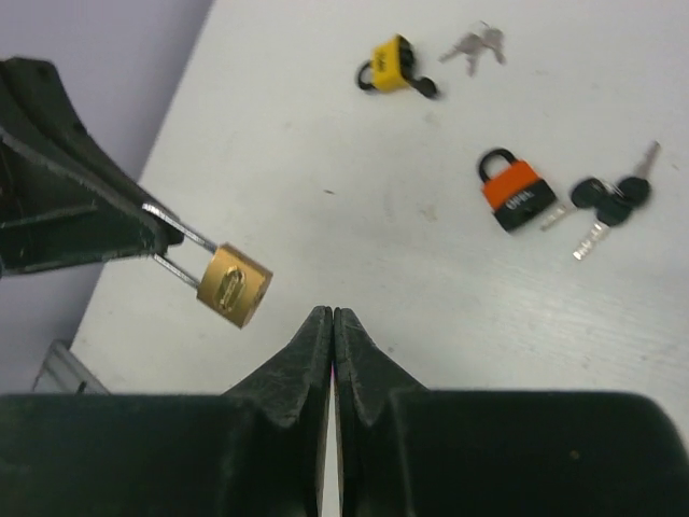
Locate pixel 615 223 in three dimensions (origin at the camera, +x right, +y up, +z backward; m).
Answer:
(0.194, 0.025, -0.334)

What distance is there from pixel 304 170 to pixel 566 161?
0.913ft

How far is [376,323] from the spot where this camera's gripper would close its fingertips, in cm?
28.5

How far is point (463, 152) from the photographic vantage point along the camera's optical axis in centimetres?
42.4

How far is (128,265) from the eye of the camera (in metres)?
0.70

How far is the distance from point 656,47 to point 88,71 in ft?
2.33

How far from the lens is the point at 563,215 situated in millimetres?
360

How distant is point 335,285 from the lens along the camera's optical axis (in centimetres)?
46.7

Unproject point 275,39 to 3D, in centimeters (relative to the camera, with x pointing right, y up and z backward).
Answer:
(-9.4, 29.8, -63.2)

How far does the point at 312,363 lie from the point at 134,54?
0.79 m

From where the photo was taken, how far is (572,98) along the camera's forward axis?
38.0cm

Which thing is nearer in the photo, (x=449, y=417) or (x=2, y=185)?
(x=449, y=417)

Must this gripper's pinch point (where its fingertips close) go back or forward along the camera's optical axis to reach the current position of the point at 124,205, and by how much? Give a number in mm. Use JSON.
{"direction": "forward", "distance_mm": 57}

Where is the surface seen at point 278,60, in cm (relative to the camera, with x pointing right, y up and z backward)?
(-8.8, 26.1, -61.5)

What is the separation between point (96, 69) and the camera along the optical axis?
0.69m

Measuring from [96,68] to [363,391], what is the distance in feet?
2.56

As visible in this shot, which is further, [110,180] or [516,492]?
[110,180]

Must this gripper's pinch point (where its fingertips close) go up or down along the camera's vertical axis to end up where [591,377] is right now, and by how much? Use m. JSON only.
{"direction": "down", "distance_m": 0.064}

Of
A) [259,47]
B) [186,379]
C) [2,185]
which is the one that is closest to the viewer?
[2,185]

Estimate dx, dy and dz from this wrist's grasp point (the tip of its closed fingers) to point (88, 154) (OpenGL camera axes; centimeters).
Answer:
(-11.9, 6.8, -7.2)

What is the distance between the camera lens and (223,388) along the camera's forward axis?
0.52m

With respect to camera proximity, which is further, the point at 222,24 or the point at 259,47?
the point at 222,24

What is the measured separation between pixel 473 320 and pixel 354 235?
5.88 inches

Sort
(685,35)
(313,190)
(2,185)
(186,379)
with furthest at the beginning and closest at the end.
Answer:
(186,379) → (313,190) → (685,35) → (2,185)

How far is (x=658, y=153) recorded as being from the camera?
33.4 cm

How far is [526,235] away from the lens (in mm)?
372

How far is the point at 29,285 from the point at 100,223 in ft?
2.04
